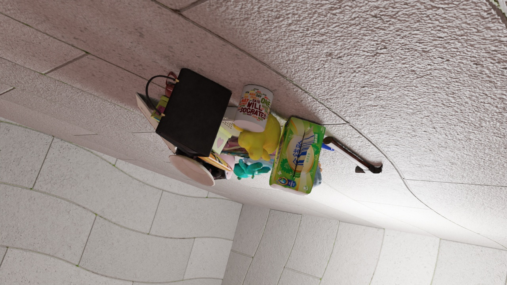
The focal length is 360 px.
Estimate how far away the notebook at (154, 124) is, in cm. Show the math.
Edge pixels: (136, 93), (173, 153)
Physical size ≈ 23.3 cm
Apparent size = √((173 - 136)² + (153 - 93)²) = 70 px
Distance = focal length · physical size / apparent size = 360 · 23.3 / 70 = 119.8 cm
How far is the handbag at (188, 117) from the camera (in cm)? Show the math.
Edge pixels: (209, 79), (178, 149)
Physical size ≈ 18.0 cm
Apparent size = √((209 - 178)² + (149 - 79)²) = 77 px
Distance = focal length · physical size / apparent size = 360 · 18.0 / 77 = 84.2 cm
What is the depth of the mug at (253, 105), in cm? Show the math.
Edge pixels: (260, 86), (247, 130)
Physical size ≈ 11.2 cm
Apparent size = √((260 - 247)² + (130 - 86)²) = 46 px
Distance = focal length · physical size / apparent size = 360 · 11.2 / 46 = 87.7 cm
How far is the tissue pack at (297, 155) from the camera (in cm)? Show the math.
Edge pixels: (308, 121), (289, 191)
Physical size ≈ 19.2 cm
Apparent size = √((308 - 289)² + (191 - 121)²) = 73 px
Distance = focal length · physical size / apparent size = 360 · 19.2 / 73 = 94.7 cm
